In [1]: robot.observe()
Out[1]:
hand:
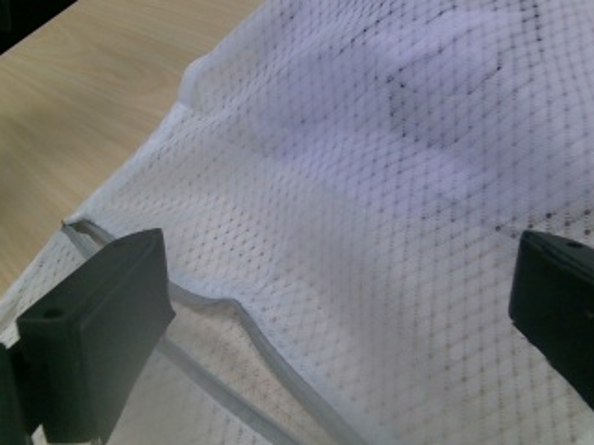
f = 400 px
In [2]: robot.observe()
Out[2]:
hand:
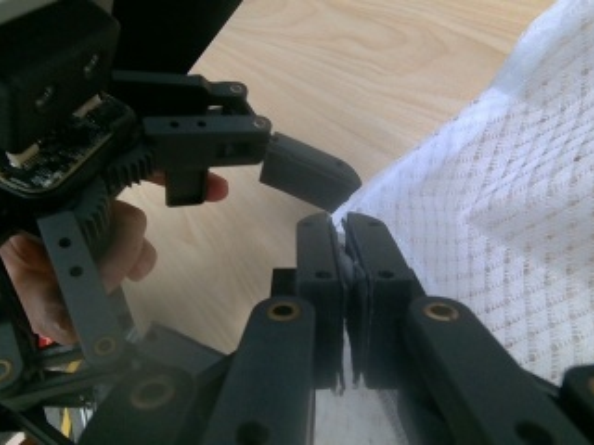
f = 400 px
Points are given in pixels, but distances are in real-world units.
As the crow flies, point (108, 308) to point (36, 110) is 0.062 meters.
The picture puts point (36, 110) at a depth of 0.117 meters.
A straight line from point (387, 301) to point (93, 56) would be 0.117 meters long.
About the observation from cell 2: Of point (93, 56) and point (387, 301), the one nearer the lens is point (387, 301).
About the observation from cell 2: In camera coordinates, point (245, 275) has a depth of 0.238 meters.
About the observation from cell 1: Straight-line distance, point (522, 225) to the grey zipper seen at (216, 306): 0.140 meters.
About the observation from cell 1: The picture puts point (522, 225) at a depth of 0.159 meters.
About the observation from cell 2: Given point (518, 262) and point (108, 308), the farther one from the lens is point (518, 262).
